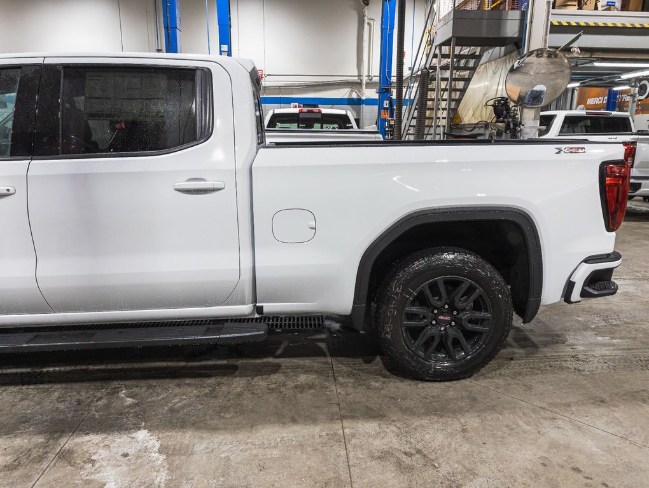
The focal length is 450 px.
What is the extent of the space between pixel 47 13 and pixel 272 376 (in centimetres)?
1897

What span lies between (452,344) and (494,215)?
2.61 ft

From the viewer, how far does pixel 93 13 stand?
1638 centimetres

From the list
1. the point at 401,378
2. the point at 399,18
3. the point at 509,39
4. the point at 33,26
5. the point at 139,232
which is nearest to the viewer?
the point at 139,232

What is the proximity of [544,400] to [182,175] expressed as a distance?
2.33m

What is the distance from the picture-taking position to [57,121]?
2.29 m

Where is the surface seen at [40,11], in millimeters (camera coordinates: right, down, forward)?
(-10234, -8401, 16266)

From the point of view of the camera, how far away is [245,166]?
2311 millimetres

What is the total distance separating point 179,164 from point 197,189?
15cm

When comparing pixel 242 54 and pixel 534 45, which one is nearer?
pixel 534 45

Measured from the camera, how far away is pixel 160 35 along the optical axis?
651 inches

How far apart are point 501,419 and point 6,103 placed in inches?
120

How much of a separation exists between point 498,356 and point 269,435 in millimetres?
1692

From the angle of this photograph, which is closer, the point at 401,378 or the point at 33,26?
the point at 401,378

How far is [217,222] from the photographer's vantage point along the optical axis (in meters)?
2.30

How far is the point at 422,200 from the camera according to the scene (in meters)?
2.35

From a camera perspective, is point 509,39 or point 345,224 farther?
point 509,39

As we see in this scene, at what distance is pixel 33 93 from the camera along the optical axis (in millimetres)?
2293

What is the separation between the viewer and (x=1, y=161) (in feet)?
7.34

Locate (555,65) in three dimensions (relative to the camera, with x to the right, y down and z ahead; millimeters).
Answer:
(2426, -1884, 4750)

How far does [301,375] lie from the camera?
9.26 ft

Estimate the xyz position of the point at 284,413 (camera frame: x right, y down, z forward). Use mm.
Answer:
(-217, 911, 2426)

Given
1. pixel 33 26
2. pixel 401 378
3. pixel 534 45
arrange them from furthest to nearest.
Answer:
1. pixel 33 26
2. pixel 534 45
3. pixel 401 378
